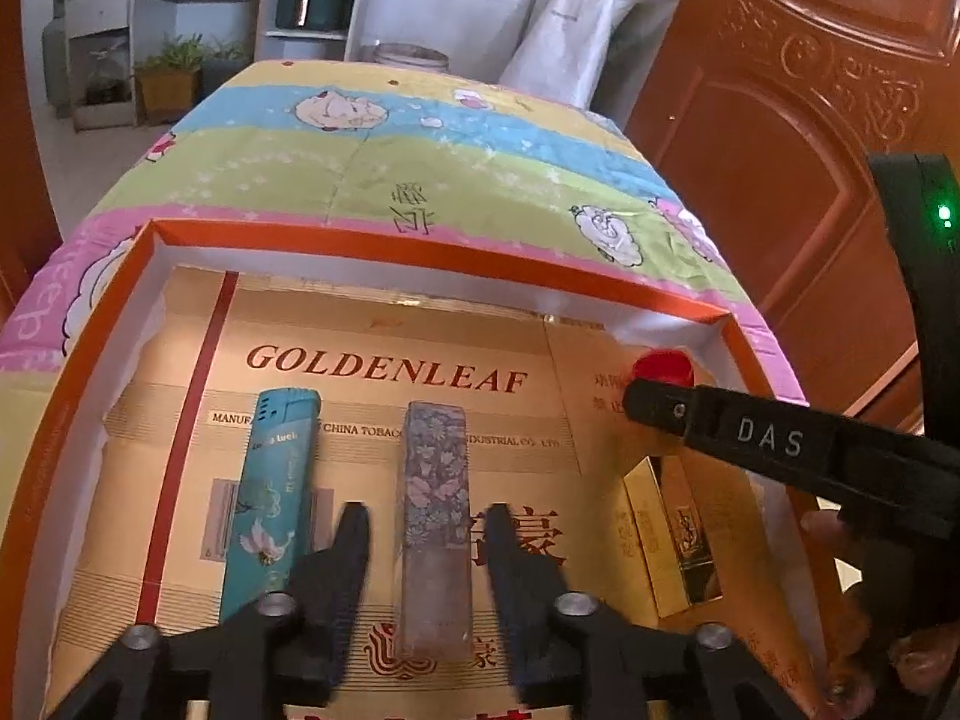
Prompt: Compare the depth of the floral lighter at <435, 521> and the orange-rimmed tray; which is closer to the camera? Reply in plain English.
Response: Looks like the floral lighter.

Prompt: Can you estimate how wide the floral lighter at <435, 521> actually is? Reply in plain English.
Response: That'd be about 0.019 m.

Prompt: Where along the depth axis is the teal lighter at <272, 498>, counting from the camera? Reply in plain English.
Response: Approximately 0.127 m.

Prompt: what depth is the gold YSL box at
Reply in plain English.
Response: 0.141 m from the camera.

